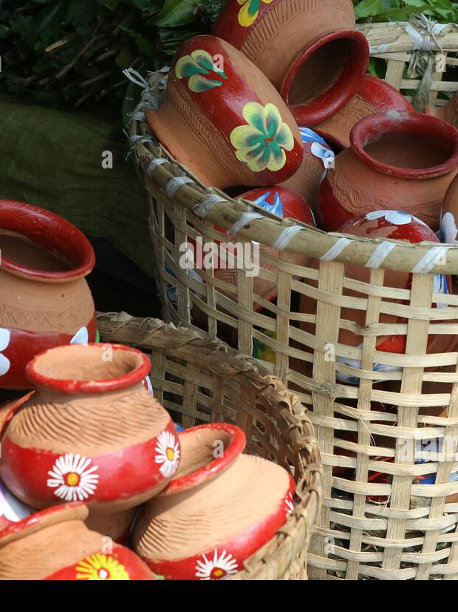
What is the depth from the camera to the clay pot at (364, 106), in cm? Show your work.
Edge pixels: (394, 87), (335, 147)
Physical size across the line of sight ~ 17.7 cm
Apparent size = sqrt((394 - 335)**2 + (147 - 87)**2) = 84 px
Focal length ~ 940 px
Depth = focal length * physical size / apparent size = 940 * 17.7 / 84 = 198.1 cm
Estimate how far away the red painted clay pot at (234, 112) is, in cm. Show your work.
Edge pixels: (172, 62), (294, 174)
Physical size across the line of sight ~ 28.9 cm
Apparent size = sqrt((294 - 172)**2 + (174 - 62)**2) = 166 px
Depth = focal length * physical size / apparent size = 940 * 28.9 / 166 = 163.7 cm
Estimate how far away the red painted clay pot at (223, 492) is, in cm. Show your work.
Edge pixels: (240, 428), (165, 579)
Physical size across the line of sight ~ 20.0 cm
Apparent size = sqrt((240 - 165)**2 + (579 - 428)**2) = 169 px
Depth = focal length * physical size / apparent size = 940 * 20.0 / 169 = 111.2 cm
